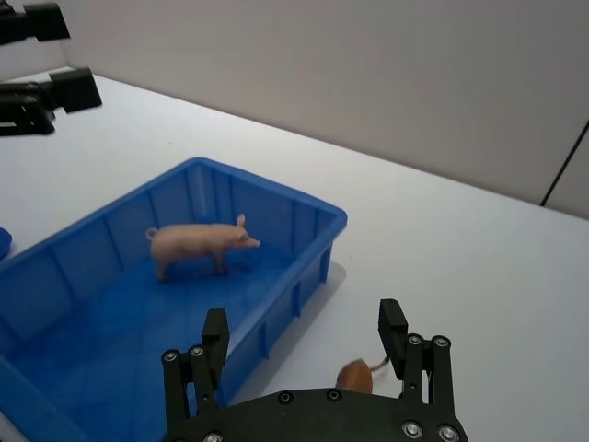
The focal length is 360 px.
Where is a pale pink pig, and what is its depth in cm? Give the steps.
Pixel: (198, 248)
Endpoints: (151, 255), (257, 239)
Apparent size = √((257 − 151)² + (255 − 239)²) = 107 px
Physical size ≈ 9.2 cm
Depth = focal length × physical size / apparent size = 360 × 9.2 / 107 = 31.0 cm
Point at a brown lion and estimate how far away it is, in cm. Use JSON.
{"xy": [353, 376], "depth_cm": 21.8}
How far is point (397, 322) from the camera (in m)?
0.160
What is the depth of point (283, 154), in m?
0.523
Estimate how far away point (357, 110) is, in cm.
51.2
